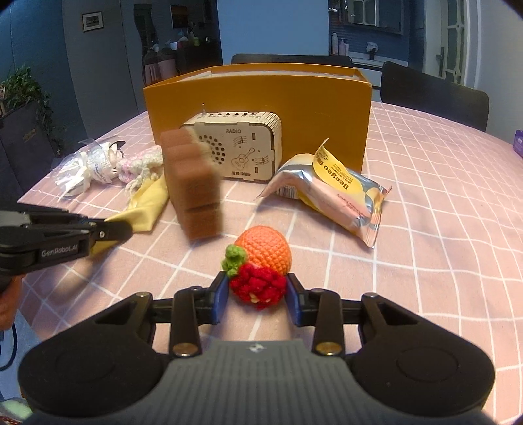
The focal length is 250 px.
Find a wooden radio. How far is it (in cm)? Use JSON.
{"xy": [238, 150], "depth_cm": 25.7}
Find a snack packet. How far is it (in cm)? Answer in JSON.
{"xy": [332, 192], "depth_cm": 19.8}
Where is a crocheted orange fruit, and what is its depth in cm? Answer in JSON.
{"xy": [264, 252], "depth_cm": 13.7}
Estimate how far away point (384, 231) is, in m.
0.206
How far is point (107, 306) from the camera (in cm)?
16.1
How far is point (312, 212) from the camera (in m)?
0.232
